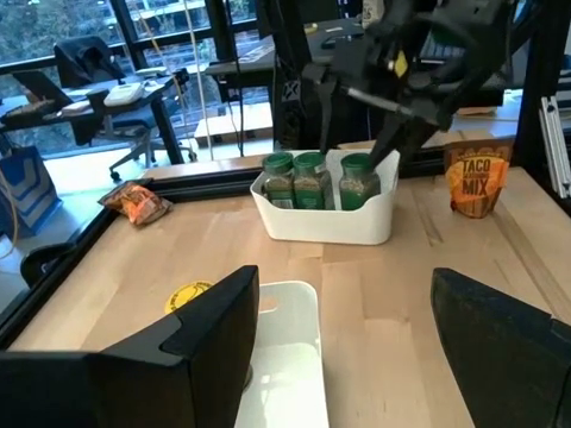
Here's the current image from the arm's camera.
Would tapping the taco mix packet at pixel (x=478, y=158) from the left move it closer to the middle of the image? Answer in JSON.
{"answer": "no"}
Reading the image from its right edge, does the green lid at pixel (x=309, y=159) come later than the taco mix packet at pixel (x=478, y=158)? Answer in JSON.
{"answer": "yes"}
